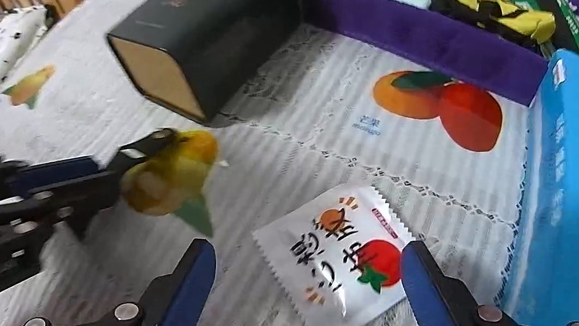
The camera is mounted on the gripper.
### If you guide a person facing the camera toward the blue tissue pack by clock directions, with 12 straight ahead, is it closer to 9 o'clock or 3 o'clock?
9 o'clock

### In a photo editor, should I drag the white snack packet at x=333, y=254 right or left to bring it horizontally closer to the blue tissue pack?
right

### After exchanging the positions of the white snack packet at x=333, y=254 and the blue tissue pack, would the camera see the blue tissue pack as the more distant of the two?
yes

